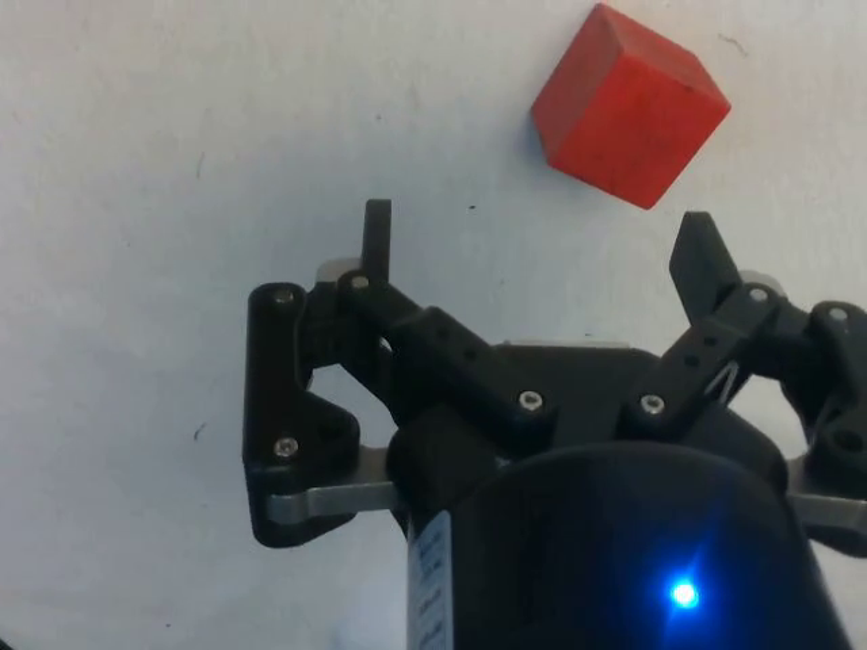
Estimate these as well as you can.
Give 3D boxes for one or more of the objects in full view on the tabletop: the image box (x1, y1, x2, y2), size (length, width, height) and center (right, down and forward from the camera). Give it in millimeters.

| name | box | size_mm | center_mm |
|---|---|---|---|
| red cube | [532, 4, 730, 209] | [50, 48, 52] | [73, -87, 322] |

